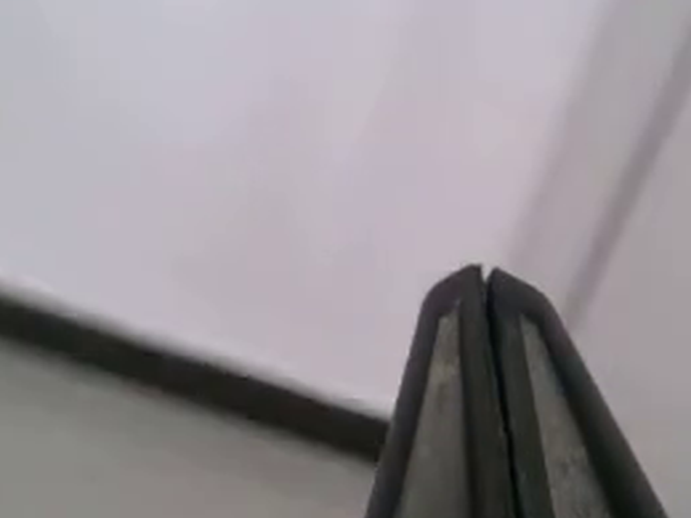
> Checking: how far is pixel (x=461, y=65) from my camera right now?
The estimated depth of pixel (x=461, y=65) from the camera is 75.2 cm.
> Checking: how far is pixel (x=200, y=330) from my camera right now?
The estimated depth of pixel (x=200, y=330) from the camera is 92.6 cm.
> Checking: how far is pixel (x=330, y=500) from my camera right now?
The estimated depth of pixel (x=330, y=500) from the camera is 87.6 cm.
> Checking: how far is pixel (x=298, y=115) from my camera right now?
The estimated depth of pixel (x=298, y=115) from the camera is 80.1 cm.
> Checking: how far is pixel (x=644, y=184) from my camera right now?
The estimated depth of pixel (x=644, y=184) from the camera is 46.7 cm.
